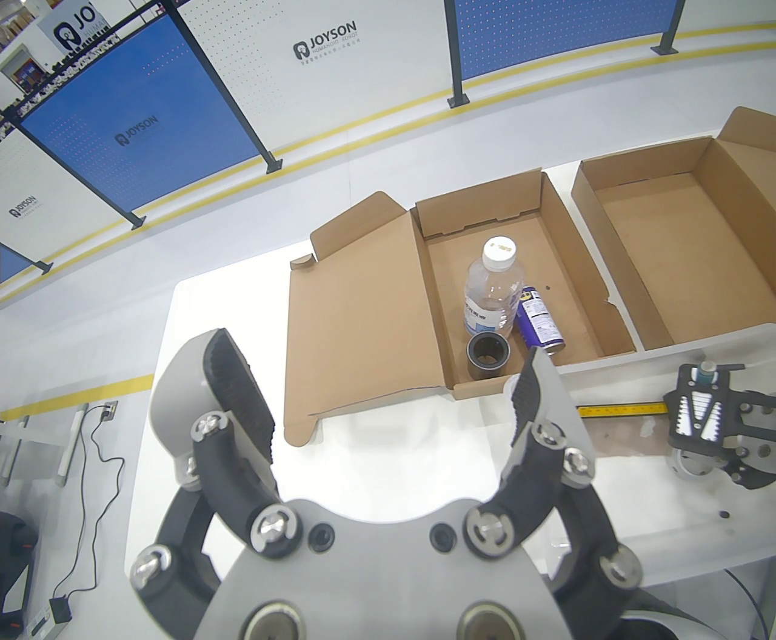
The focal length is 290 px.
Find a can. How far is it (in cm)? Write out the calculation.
Location: (539, 319)
Endpoints: (519, 331), (550, 314)
Span in the image = √((550 - 519)² + (331 - 314)²) = 35 px
Physical span ≈ 4.3 cm
Distance from the camera = focal length · physical span / span in the image = 290 · 4.3 / 35 = 35.6 cm
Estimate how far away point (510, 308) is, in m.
0.33
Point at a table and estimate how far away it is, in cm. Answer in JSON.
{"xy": [231, 314], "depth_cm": 59.6}
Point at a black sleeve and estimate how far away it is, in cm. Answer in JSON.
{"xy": [486, 357], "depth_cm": 37.2}
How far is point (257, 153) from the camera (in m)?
2.27
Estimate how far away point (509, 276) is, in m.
0.29
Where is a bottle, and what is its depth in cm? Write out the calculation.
Location: (493, 291)
Endpoints: (466, 281), (520, 294)
Span in the image = √((520 - 466)² + (294 - 281)²) = 56 px
Physical span ≈ 5.9 cm
Distance from the camera = focal length · physical span / span in the image = 290 · 5.9 / 56 = 30.6 cm
